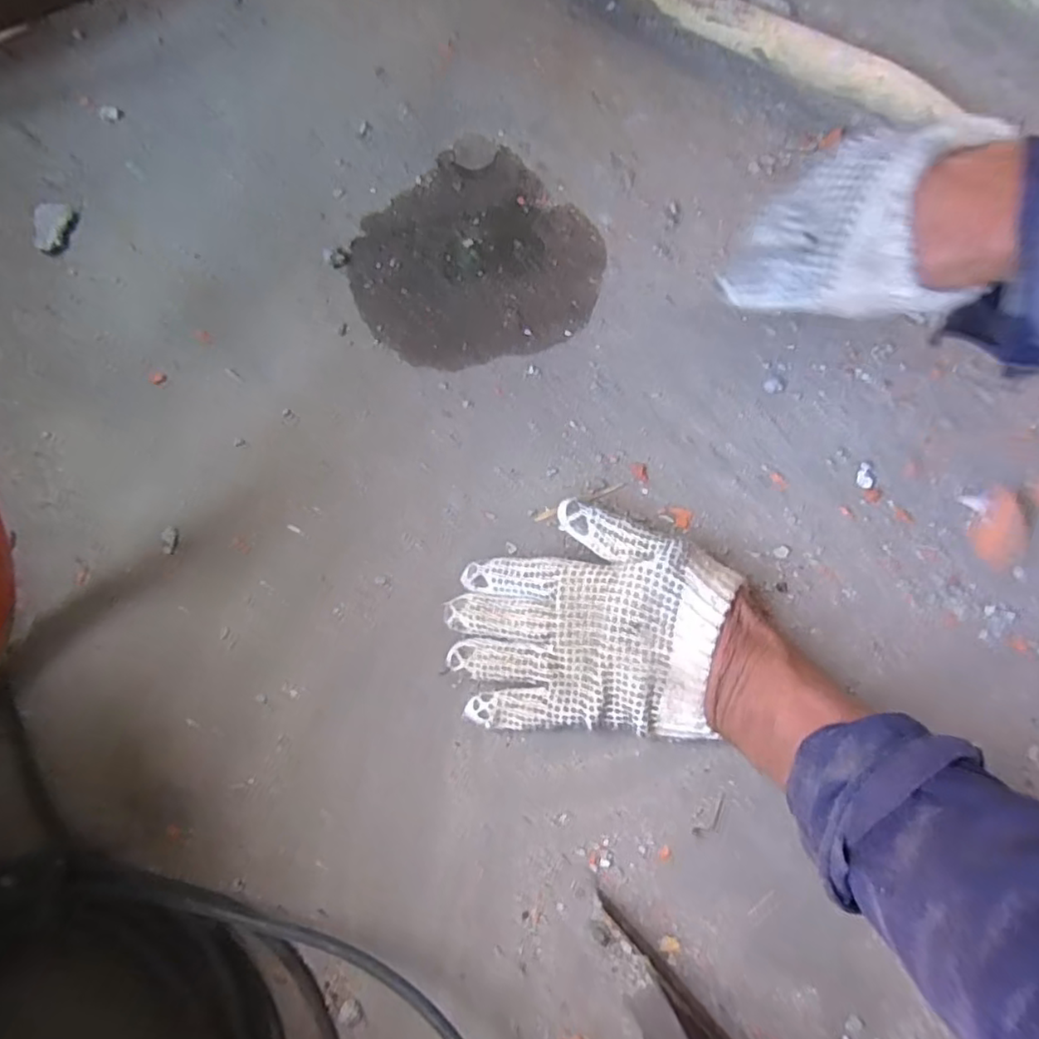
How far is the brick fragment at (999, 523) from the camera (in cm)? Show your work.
Edge pixels: (1003, 488), (1003, 568)
Physical size ≈ 4.9 cm
Size in pixels = 568 − 488 = 80 px
Focal length ≈ 630 px
Distance from the camera = focal length × physical size / size in pixels = 630 × 4.9 / 80 = 38.6 cm
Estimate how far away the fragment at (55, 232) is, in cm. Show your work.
Edge pixels: (54, 203), (54, 255)
Physical size ≈ 3.6 cm
Size in pixels = 255 − 203 = 52 px
Distance from the camera = focal length × physical size / size in pixels = 630 × 3.6 / 52 = 43.6 cm
